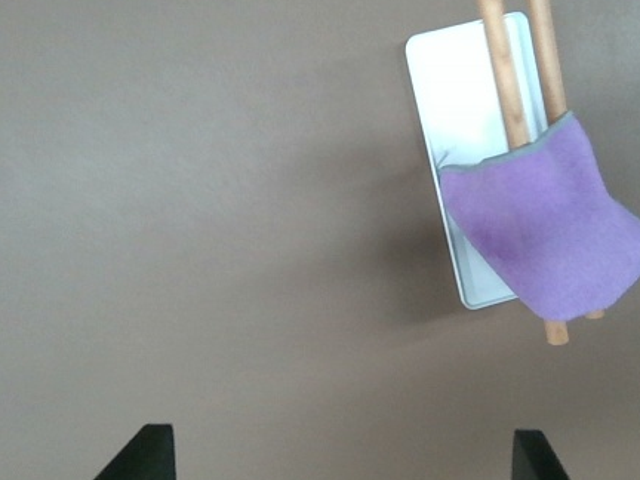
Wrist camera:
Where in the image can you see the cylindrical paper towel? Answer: Not in this picture
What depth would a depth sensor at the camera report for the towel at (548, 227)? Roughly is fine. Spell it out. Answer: Thirty-six centimetres
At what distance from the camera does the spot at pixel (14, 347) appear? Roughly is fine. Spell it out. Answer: Fifty-two centimetres
